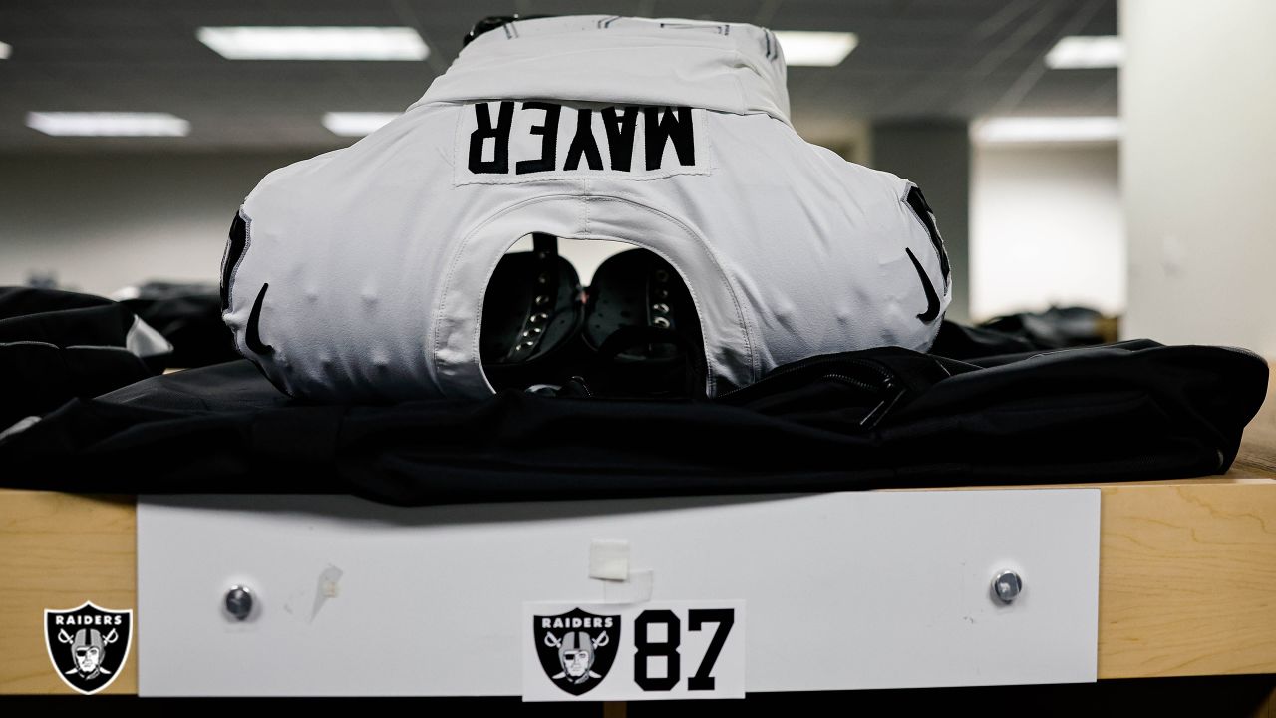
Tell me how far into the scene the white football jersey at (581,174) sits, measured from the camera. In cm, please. 72.1 cm.
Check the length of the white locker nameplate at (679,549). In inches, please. 24.7 in.
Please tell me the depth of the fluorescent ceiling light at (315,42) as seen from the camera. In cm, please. 433.6 cm.
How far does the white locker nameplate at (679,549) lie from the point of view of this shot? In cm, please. 64.0 cm.
